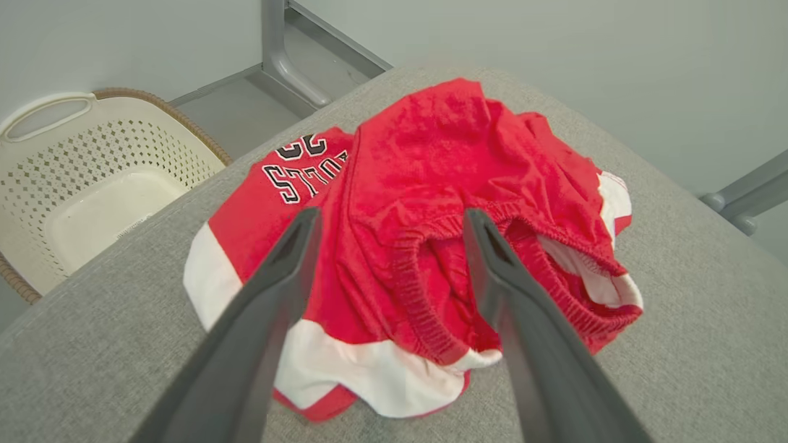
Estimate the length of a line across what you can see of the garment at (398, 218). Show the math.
Actual size ≈ 14.3 cm
Edge pixels: (364, 123), (461, 391)
Apparent size = √((461 − 364)² + (391 − 123)²) = 285 px
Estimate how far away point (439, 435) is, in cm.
15.9
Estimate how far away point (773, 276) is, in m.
0.284
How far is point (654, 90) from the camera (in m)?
0.545
